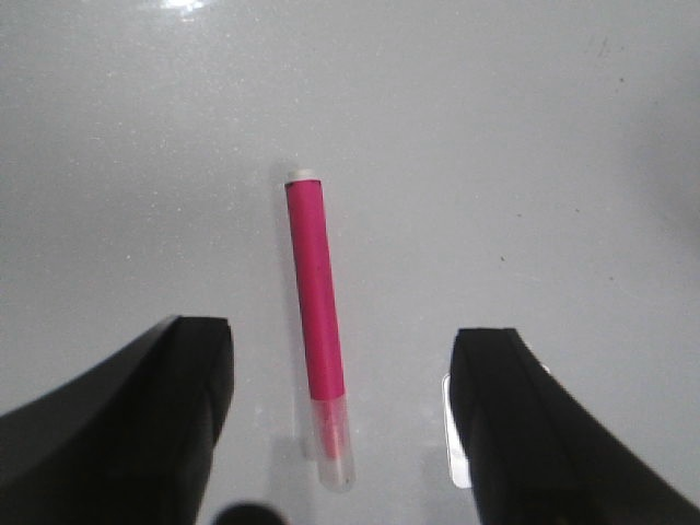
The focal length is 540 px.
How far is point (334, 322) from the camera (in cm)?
23.0
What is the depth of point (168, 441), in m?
0.076
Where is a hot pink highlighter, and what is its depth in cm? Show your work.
Position in the image: (304, 194)
Edges: (301, 169), (338, 490)
Apparent size = √((338 - 301)² + (490 - 169)²) = 323 px
Physical size ≈ 14.2 cm
Depth = focal length · physical size / apparent size = 540 · 14.2 / 323 = 23.7 cm
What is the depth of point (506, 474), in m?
0.074
